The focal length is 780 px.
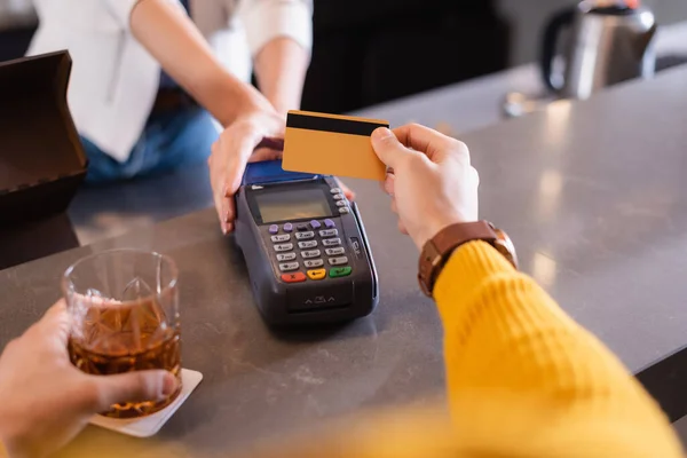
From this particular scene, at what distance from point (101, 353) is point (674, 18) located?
2.93 meters

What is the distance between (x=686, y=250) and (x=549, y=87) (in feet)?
3.23

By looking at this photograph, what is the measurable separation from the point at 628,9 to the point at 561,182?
72 centimetres

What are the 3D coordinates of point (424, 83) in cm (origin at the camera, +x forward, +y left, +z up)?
(289, -30, 54)

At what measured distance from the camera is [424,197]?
694mm

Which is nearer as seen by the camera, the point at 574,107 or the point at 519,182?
the point at 519,182

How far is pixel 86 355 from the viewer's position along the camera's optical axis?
62cm

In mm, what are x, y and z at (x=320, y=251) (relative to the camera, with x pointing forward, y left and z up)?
(743, 22, -21)

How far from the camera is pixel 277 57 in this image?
127 cm

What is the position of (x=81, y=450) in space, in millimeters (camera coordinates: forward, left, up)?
(596, 199, -168)

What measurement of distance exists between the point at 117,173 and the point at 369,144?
61 centimetres

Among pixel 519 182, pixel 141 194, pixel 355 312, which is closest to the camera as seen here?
pixel 355 312

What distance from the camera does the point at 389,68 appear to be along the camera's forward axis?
2807 mm

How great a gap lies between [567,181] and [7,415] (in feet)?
2.35

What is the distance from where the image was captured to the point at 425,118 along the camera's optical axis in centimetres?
181

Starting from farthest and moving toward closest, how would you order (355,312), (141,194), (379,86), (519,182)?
(379,86) → (141,194) → (519,182) → (355,312)

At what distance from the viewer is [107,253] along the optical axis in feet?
2.32

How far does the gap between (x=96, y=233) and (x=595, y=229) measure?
65 cm

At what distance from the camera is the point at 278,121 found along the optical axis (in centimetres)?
98

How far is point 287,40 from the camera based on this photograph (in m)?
1.29

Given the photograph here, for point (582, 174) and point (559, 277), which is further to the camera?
point (582, 174)

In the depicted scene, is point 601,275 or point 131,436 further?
point 601,275

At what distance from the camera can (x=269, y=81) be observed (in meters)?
1.24
